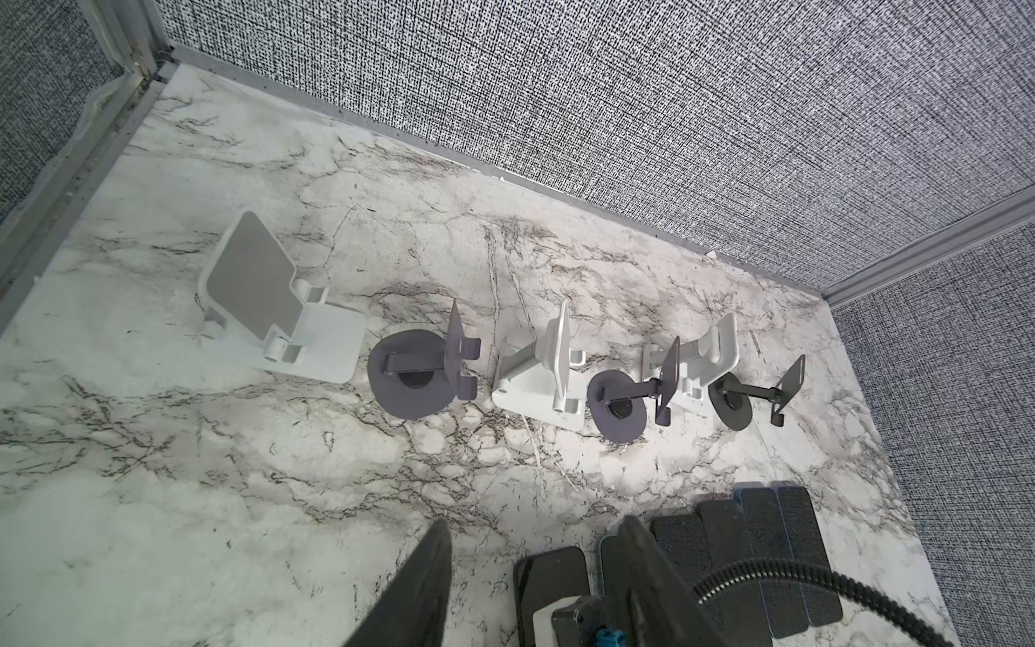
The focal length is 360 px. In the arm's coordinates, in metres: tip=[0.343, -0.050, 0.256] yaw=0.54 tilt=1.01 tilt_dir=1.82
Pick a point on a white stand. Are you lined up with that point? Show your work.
White stand: at (275, 327)
Where the gripper would land if lowered vertically: (400, 538)
Offset right in the picture ~ -0.116 m
Offset up in the picture ~ 0.130 m
Picture right, in the arm's axes = (cos(yaw), sin(yaw)) = (cos(0.54), sin(0.54)) = (0.858, 0.514)
Picture up, in the arm's axes = (-sin(yaw), cos(yaw)) = (-0.514, 0.858)
Move = offset right * picture right + offset up * picture up = -0.116 * (0.858, 0.514) + 0.130 * (-0.514, 0.858) = (-0.166, 0.052) m
Goal = tip + move = (0.343, -0.050) + (-0.166, 0.052) = (0.177, 0.002) m
Length of the move = sqrt((-0.166)**2 + 0.052**2) = 0.174 m
Lined up (within 0.02 m)? 0.174 >= 0.02, so no
